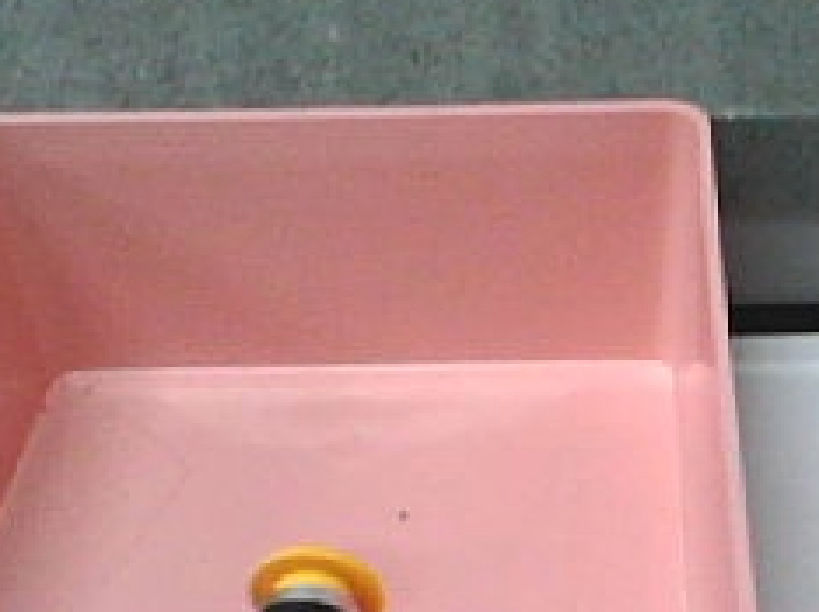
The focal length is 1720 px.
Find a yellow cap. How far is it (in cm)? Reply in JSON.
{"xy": [309, 564], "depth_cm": 48.5}
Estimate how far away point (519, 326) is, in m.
0.594
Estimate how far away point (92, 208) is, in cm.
56.2
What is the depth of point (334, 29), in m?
0.611
